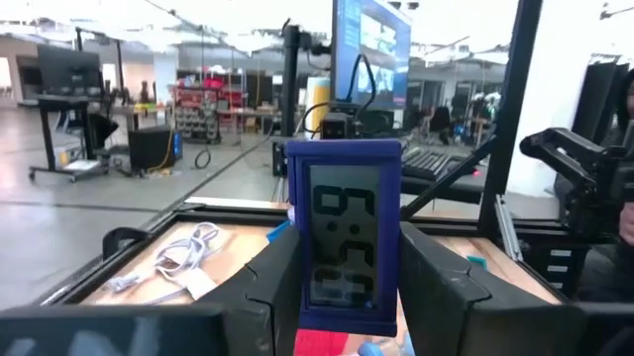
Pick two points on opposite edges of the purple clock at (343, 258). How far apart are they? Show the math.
True span ≈ 5.7 cm
Edge pixels: (343, 140), (343, 332)
Span in the image = 332 - 140 = 192 px
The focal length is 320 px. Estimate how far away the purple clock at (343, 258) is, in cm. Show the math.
Distance from the camera = focal length × true span / span in the image = 320 × 5.7 / 192 = 9.5 cm
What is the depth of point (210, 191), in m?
3.64
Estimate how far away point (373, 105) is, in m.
1.28
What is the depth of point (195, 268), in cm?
51.4
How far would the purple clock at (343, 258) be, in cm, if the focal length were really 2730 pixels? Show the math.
Distance from the camera = focal length × true span / span in the image = 2730 × 5.7 / 192 = 81.0 cm
